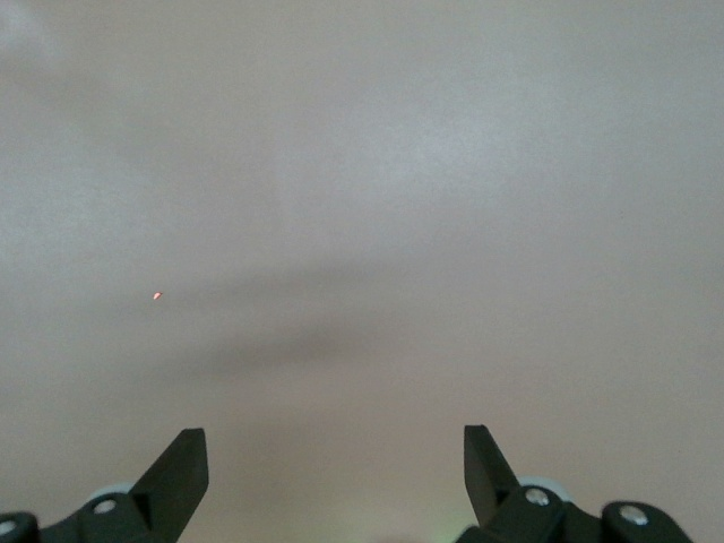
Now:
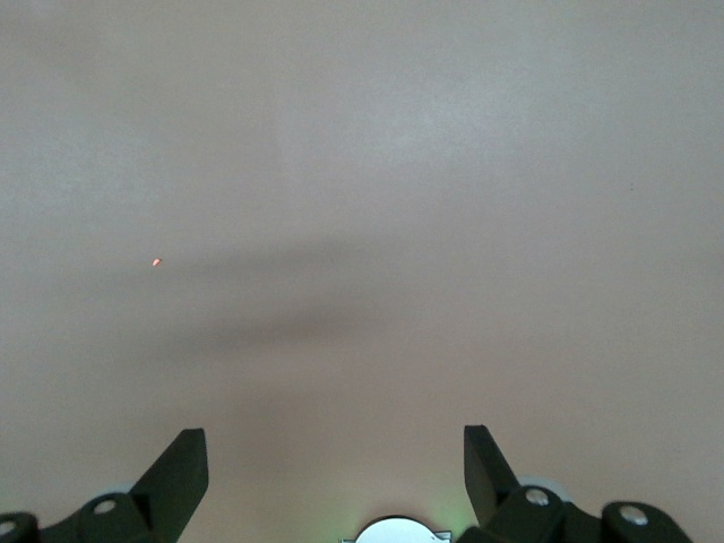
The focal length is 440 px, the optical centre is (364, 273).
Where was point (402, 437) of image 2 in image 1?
[402, 466]
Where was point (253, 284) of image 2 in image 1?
[253, 315]
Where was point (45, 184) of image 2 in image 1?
[51, 222]
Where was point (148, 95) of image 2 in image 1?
[151, 135]
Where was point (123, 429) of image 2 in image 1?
[124, 461]
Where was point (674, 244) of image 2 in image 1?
[666, 269]
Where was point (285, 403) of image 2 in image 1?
[285, 433]
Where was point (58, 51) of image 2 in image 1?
[66, 96]
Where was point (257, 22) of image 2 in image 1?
[254, 65]
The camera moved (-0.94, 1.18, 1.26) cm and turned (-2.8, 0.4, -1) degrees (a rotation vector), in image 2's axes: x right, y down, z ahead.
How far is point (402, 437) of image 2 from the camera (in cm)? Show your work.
Same point in image 1: (402, 466)
Lens distortion: small
Without the rotation = (402, 466) rotated by (2.8, -0.4, 1) degrees = (395, 441)
Shift in x = 395 - 402 = -7 px, too small to triangulate
Depth ≈ 68.6 cm
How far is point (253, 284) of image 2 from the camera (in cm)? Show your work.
Same point in image 1: (253, 315)
Lens distortion: small
Without the rotation = (253, 315) rotated by (2.8, -0.4, 1) degrees = (250, 291)
Shift in y = 291 - 284 = 7 px, too small to triangulate
Depth ≈ 63.6 cm
